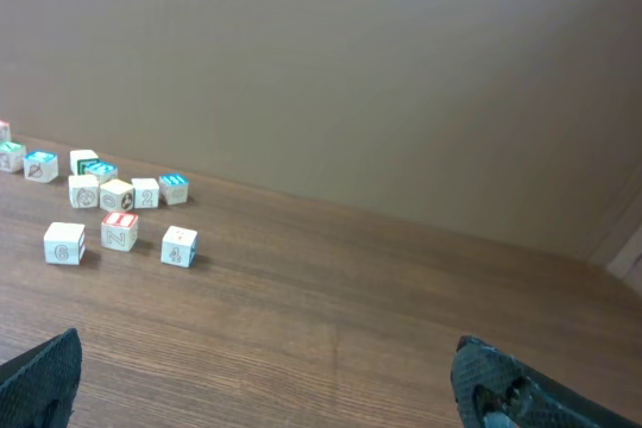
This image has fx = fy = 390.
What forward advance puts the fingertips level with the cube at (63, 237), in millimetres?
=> 248 mm
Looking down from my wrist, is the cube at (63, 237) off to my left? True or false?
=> true
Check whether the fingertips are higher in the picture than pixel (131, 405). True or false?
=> true
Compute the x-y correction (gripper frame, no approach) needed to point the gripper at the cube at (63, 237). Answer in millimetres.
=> 195 mm to the left; 101 mm down
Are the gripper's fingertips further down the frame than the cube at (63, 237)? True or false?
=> true
